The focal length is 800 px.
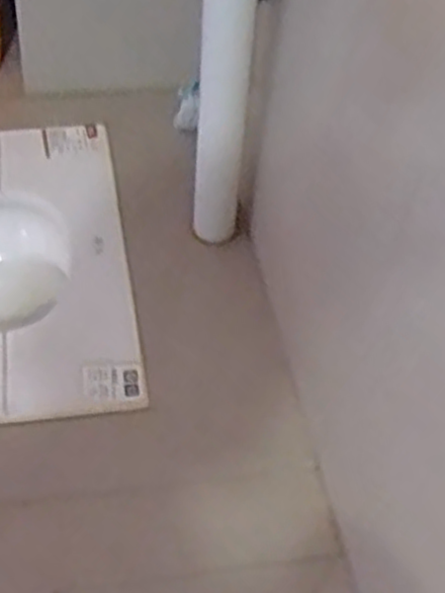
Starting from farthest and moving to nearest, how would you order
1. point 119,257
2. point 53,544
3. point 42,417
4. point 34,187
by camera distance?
point 34,187 > point 119,257 > point 42,417 > point 53,544

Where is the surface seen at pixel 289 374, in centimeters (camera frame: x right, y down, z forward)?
(6.8, 8.0, 83.0)

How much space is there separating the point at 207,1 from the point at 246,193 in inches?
9.32

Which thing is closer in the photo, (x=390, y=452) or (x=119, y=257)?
(x=390, y=452)

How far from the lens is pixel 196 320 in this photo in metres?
0.879

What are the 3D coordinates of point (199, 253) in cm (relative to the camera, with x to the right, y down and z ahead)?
(-2.7, -5.1, 94.2)

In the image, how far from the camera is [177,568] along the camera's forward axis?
69.6 cm

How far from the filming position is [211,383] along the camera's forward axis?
0.823m

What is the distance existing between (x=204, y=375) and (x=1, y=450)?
217mm

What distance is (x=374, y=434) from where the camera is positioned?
808mm

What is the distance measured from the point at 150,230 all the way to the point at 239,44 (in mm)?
261

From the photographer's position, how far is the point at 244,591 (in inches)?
27.17

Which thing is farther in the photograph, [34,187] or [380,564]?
[34,187]

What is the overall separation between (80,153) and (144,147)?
0.087m

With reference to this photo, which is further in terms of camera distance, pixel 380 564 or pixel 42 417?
pixel 42 417

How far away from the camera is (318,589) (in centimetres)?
69.1

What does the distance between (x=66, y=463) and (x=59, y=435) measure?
33 mm

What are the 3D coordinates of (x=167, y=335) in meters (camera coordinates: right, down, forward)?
(-0.060, 0.042, 0.865)

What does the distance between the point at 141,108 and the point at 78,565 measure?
0.643m

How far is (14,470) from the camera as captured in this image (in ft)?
2.384

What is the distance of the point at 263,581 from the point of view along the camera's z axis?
0.696 metres

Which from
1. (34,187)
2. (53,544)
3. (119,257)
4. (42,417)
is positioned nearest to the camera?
(53,544)

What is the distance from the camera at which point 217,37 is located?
0.778 metres
